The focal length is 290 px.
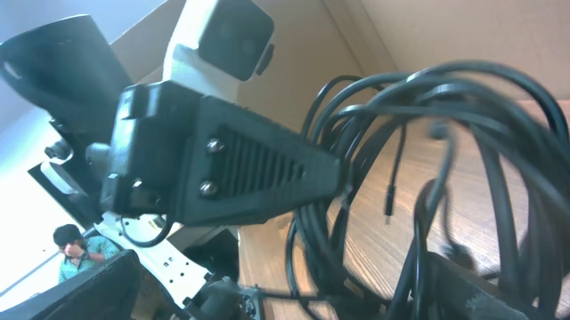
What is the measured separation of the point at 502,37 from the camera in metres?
0.608

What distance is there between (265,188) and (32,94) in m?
0.174

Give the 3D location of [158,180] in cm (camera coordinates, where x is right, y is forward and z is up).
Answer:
(-6.2, 14.3, -1.0)

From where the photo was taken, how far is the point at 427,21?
75.0 cm

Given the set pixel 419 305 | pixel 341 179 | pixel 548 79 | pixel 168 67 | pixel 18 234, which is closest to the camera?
pixel 419 305

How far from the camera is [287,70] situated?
3.176 ft

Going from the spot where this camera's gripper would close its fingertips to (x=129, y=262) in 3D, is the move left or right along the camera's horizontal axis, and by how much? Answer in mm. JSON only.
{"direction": "left", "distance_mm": 47}

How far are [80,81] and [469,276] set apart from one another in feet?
0.739

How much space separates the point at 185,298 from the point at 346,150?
0.421 metres

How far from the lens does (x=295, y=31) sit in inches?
37.45

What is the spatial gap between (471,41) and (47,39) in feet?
2.634

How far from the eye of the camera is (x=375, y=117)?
113mm

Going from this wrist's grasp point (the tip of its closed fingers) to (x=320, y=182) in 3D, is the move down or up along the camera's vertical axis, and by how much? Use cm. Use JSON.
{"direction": "up", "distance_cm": 2.6}

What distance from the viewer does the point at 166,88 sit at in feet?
0.440

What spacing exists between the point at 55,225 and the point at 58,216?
77mm

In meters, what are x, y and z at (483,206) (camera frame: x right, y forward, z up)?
(0.333, 0.473, -0.078)

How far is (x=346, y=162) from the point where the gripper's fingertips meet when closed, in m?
0.047

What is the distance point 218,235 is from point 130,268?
229.3 centimetres

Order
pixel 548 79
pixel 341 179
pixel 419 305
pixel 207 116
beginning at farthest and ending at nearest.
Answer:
1. pixel 548 79
2. pixel 207 116
3. pixel 341 179
4. pixel 419 305

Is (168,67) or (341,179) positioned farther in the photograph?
(168,67)

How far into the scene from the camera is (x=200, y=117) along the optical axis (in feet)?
0.467

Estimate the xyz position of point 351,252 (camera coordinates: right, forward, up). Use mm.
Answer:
(139, 579, -186)

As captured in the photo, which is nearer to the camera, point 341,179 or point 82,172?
point 341,179

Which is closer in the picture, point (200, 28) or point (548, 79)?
point (200, 28)

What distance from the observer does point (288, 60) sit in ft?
3.160

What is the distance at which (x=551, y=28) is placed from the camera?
0.523 metres

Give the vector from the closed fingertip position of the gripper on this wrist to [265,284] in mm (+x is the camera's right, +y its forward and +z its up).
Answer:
(-37, 566, -252)
